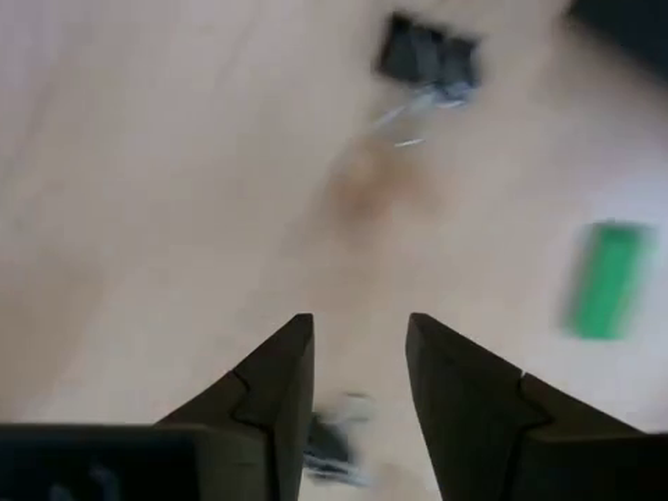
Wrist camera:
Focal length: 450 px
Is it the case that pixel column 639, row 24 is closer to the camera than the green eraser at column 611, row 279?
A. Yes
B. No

A

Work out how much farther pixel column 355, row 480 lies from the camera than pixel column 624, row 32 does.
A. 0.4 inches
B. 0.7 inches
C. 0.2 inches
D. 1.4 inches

D

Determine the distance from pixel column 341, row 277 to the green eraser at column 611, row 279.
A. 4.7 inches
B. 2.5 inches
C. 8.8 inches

A

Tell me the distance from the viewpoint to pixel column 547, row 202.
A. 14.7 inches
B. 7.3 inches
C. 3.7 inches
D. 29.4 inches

B

